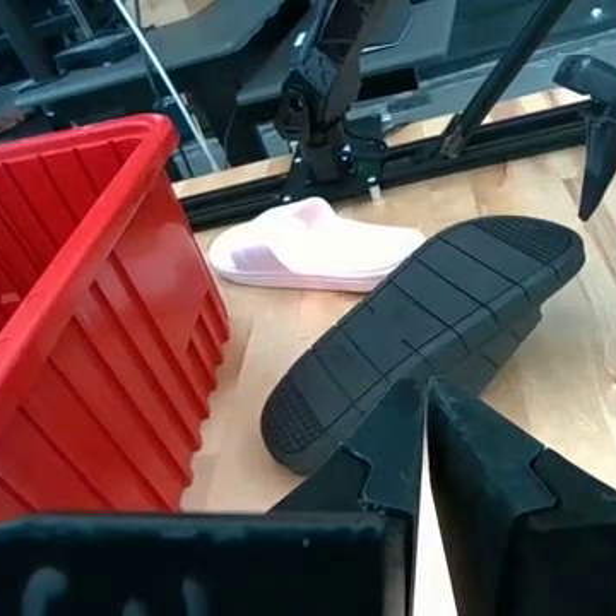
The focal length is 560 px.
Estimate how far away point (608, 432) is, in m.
0.360
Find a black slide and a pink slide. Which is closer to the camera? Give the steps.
Black slide: pixel (444, 324), depth ≈ 37.4 cm
Pink slide: pixel (302, 248), depth ≈ 56.7 cm
Depths: 37.4 < 56.7
Closer to the camera: black slide
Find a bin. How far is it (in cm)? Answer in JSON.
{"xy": [21, 322], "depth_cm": 25.1}
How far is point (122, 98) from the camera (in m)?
0.959
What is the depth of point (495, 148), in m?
0.664
